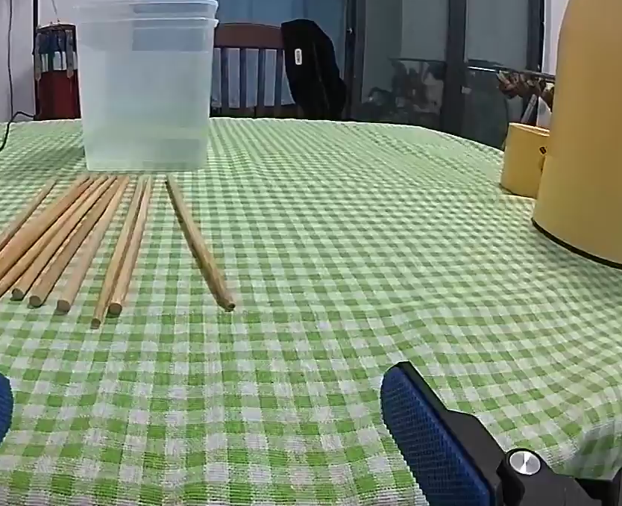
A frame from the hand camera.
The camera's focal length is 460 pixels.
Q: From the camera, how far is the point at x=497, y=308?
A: Approx. 248 millimetres.
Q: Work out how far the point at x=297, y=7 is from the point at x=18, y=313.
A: Approx. 3421 millimetres.
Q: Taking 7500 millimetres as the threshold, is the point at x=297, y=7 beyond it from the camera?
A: No.
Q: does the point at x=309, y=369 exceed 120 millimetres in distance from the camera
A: Yes.
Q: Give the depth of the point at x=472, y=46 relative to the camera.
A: Approx. 2343 millimetres.
